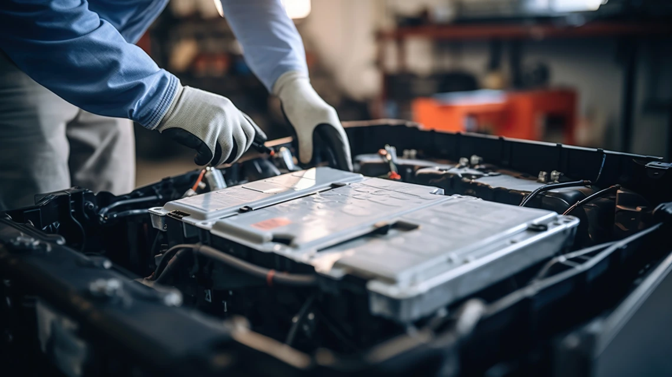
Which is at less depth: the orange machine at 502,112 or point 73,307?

Point 73,307.

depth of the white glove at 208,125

131.8 cm.

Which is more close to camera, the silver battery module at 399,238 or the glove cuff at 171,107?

The silver battery module.

